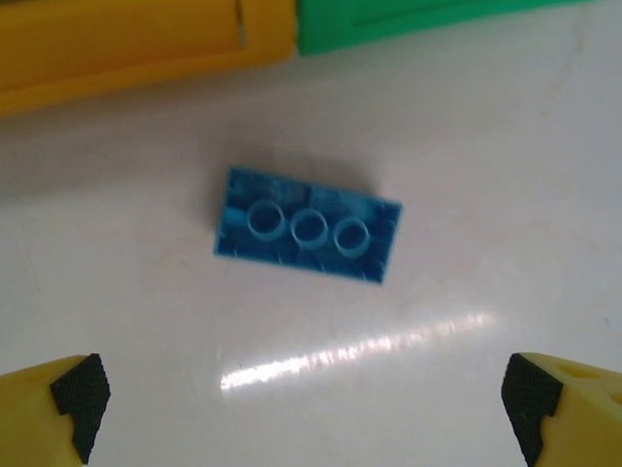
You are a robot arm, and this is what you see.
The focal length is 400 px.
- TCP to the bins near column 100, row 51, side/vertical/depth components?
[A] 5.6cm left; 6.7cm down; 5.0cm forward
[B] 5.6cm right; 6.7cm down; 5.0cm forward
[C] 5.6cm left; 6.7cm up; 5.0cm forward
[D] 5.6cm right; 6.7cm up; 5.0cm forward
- [C] 5.6cm left; 6.7cm up; 5.0cm forward
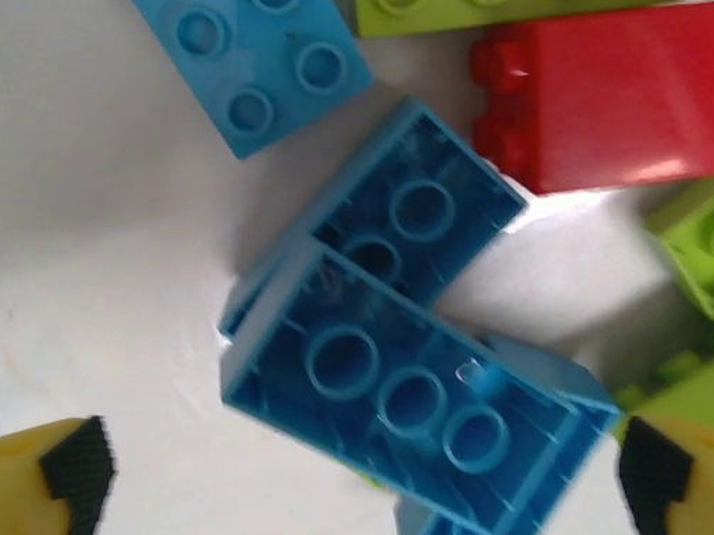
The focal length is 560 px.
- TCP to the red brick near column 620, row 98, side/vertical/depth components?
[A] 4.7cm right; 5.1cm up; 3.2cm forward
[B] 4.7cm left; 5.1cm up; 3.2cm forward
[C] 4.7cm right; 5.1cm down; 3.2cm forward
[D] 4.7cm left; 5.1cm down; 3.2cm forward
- [A] 4.7cm right; 5.1cm up; 3.2cm forward
